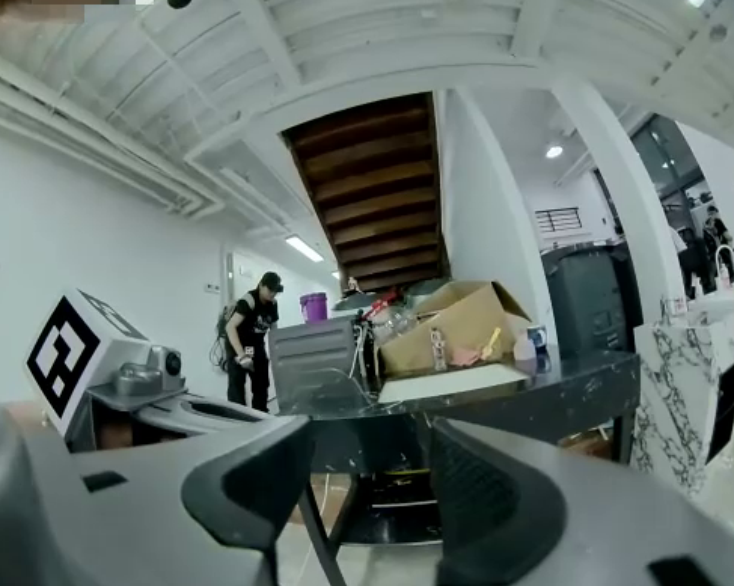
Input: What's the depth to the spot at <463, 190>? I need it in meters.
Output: 1.84
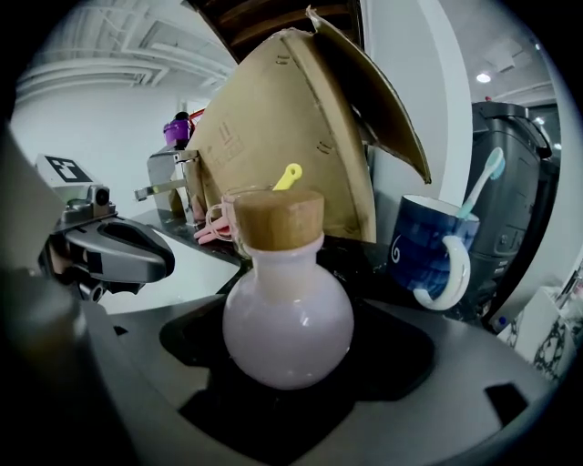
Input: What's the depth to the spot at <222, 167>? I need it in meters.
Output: 0.24
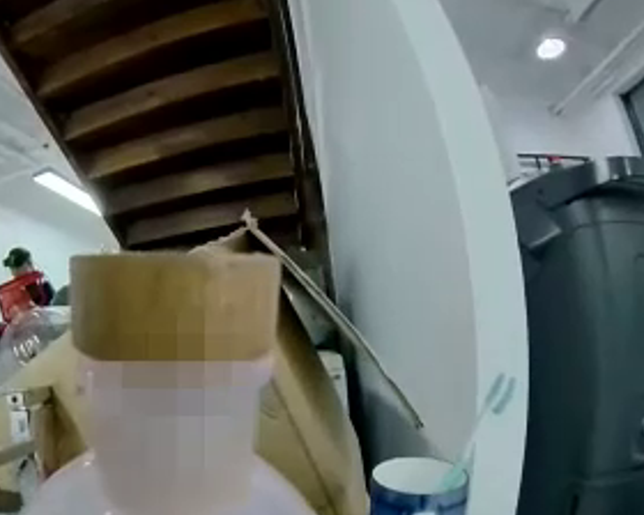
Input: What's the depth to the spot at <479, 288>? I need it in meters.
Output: 0.58
